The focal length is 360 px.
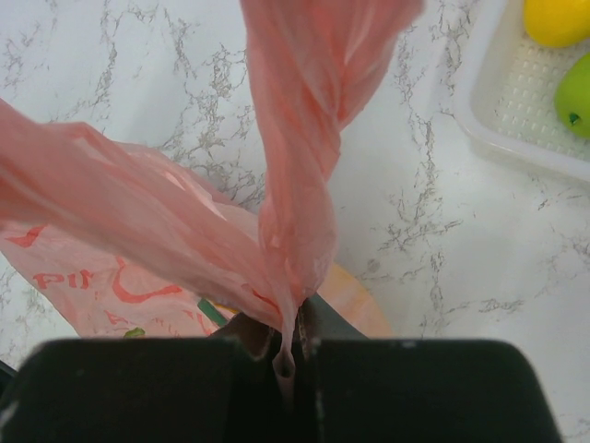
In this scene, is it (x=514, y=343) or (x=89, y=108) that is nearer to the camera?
(x=514, y=343)

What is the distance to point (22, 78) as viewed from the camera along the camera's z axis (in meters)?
0.49

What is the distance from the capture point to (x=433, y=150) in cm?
37.5

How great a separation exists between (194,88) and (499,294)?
406 millimetres

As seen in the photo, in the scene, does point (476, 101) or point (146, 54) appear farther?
point (146, 54)

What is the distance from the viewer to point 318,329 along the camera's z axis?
0.08 m

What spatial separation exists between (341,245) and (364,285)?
47mm

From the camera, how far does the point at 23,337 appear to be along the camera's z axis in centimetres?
41.7

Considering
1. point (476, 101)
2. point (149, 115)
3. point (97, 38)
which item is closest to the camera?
point (476, 101)

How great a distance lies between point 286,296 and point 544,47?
1.384 ft

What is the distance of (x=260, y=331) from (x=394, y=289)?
0.977 ft

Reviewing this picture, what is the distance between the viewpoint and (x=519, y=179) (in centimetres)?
35.5

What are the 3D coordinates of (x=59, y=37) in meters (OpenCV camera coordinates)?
(-0.324, -0.255, 0.493)

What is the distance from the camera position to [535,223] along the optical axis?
1.131ft

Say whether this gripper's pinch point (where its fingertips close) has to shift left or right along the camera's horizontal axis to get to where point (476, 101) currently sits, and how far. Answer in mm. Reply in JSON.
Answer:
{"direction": "right", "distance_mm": 145}

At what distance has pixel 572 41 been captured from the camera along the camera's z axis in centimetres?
33.5

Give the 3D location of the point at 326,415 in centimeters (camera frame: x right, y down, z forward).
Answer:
(0.3, 1.7, 3.2)

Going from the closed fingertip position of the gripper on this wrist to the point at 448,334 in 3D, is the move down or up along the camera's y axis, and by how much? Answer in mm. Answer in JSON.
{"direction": "down", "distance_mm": 86}

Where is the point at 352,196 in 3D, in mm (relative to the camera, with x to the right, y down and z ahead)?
(62, -28, 381)

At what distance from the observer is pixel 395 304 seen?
35.3 centimetres

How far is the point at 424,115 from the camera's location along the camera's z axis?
384mm

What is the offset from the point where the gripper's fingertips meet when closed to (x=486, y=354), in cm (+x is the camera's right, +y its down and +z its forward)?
(2.0, -0.8, -11.6)

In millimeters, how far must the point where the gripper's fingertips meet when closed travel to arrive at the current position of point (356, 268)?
229

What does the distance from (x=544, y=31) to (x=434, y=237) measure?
0.716ft

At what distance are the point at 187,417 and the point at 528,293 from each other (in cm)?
38.5

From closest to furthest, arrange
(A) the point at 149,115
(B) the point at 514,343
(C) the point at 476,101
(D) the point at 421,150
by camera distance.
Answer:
(C) the point at 476,101, (B) the point at 514,343, (D) the point at 421,150, (A) the point at 149,115

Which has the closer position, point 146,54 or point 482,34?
point 482,34
